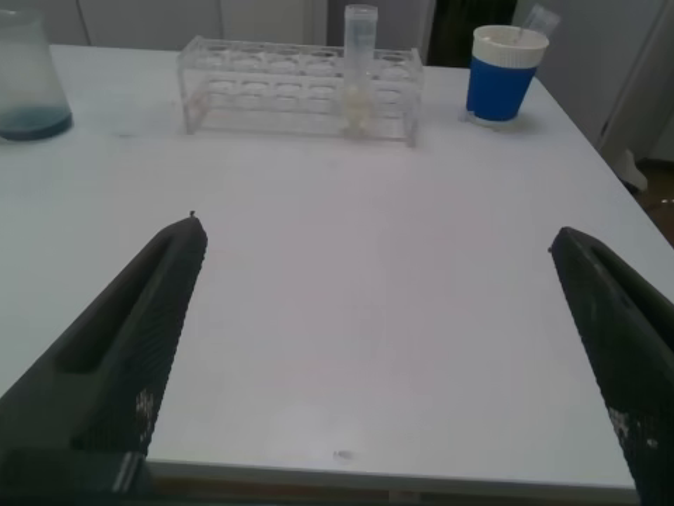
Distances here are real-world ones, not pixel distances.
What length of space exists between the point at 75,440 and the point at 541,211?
399mm

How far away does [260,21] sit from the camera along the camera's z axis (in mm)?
1192

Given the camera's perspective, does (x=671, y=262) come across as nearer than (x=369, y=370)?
No

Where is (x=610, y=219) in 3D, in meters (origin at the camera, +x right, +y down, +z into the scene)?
(0.236, -0.029, 0.389)

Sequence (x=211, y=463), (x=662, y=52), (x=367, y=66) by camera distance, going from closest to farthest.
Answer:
(x=211, y=463), (x=367, y=66), (x=662, y=52)

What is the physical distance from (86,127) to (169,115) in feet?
0.277

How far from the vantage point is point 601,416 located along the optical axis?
0.809ft

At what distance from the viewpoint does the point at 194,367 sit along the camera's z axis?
262 millimetres

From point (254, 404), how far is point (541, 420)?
155mm

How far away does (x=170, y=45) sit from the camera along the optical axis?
135.1cm

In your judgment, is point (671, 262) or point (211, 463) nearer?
point (211, 463)

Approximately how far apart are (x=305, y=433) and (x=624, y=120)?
1.737m

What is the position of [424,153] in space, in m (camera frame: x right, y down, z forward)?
(0.089, -0.100, 0.462)

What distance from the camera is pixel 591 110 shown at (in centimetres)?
151.9

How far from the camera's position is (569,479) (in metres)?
0.219

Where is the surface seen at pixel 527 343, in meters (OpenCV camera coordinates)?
(0.119, 0.057, 0.283)

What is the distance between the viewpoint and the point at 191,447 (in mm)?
226

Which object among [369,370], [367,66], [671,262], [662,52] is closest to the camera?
[369,370]

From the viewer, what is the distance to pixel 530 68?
472 mm

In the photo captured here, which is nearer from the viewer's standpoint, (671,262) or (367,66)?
(671,262)

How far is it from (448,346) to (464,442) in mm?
61

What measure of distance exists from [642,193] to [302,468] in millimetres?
1905

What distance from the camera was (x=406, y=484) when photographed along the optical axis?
0.221 metres
